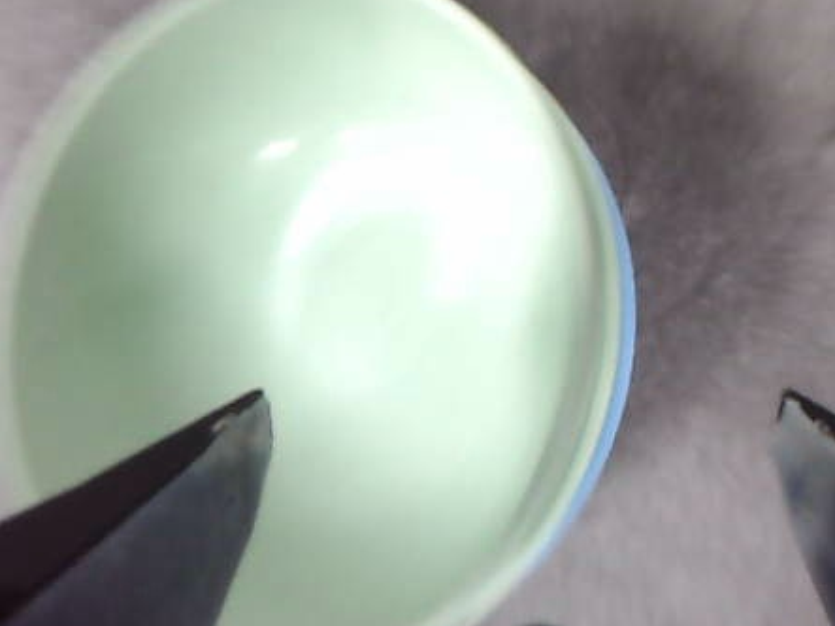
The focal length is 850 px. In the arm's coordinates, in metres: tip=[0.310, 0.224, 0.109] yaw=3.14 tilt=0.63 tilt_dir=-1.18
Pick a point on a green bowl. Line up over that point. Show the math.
Green bowl: at (308, 189)
Spot straight below the gripper: (576, 415)
Error right in the image ≈ -0.082 m
Error up in the image ≈ 0.061 m
Image right, in the arm's axes = (cos(yaw), sin(yaw)) = (cos(3.14), sin(3.14)) = (-1.000, 0.002)
Image up, in the arm's axes = (-sin(yaw), cos(yaw)) = (-0.002, -1.000)
Move = error right × image right + error up × image up = -0.082 × (-1.000, 0.002) + 0.061 × (-0.002, -1.000) = (0.082, -0.061) m
Target = tip + move = (0.310, 0.224) + (0.082, -0.061) = (0.392, 0.163) m
Length of the move = √(0.082² + (-0.061)²) = 0.102 m
Lined up before moving (within 0.02 m)? 0.102 ≥ 0.02, so no
